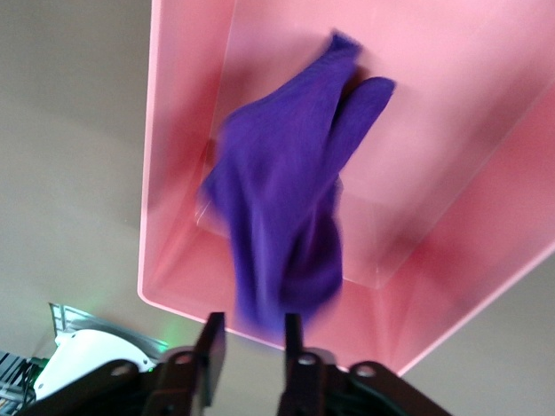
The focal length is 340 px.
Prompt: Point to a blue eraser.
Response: I don't see a blue eraser.

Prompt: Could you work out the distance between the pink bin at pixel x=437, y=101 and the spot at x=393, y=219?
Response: 4.5 in

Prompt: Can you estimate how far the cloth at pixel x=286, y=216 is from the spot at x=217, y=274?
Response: 6.6 in

